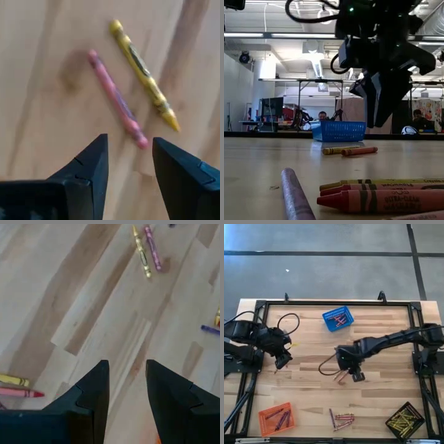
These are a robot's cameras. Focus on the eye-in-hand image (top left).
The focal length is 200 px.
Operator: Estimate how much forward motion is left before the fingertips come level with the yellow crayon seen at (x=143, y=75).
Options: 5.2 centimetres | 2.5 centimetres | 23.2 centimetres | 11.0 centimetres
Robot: 5.2 centimetres
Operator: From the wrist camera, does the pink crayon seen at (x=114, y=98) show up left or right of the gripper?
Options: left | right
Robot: left
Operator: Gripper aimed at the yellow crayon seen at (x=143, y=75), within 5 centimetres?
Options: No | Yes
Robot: Yes
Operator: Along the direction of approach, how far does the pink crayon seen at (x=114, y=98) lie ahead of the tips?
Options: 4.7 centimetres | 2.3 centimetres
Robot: 4.7 centimetres
